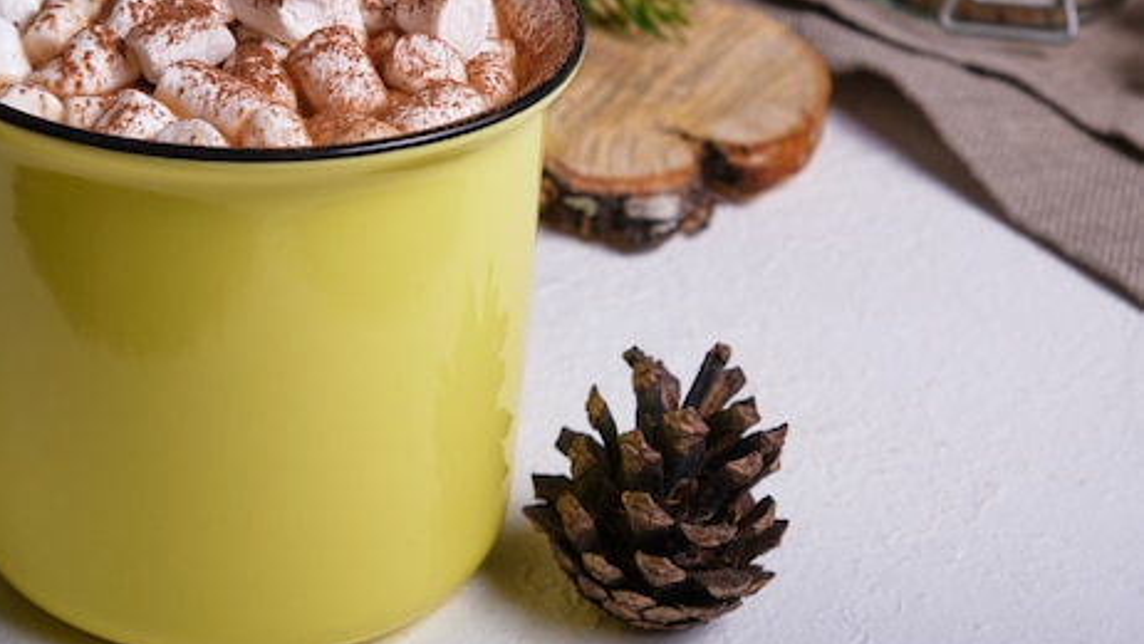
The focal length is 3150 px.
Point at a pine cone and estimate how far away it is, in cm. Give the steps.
Location: (664, 499)
Edge pixels: (622, 620), (724, 345)
Span in pixels = √((724 - 622)² + (620 - 345)²) = 293 px
Actual span ≈ 3.9 cm
Distance = focal length · actual span / span in pixels = 3150 · 3.9 / 293 = 41.9 cm
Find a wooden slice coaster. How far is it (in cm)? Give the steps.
Location: (679, 125)
Edge pixels: (541, 206), (815, 53)
Span in pixels = √((815 - 541)² + (206 - 53)²) = 314 px
Actual span ≈ 5.5 cm
Distance = focal length · actual span / span in pixels = 3150 · 5.5 / 314 = 55.2 cm
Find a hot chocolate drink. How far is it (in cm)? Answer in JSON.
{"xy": [243, 40], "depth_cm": 42.3}
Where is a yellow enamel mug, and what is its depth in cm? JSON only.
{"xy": [196, 315], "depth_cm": 39.4}
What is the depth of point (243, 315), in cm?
39.5
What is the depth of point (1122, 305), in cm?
52.5
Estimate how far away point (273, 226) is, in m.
0.390
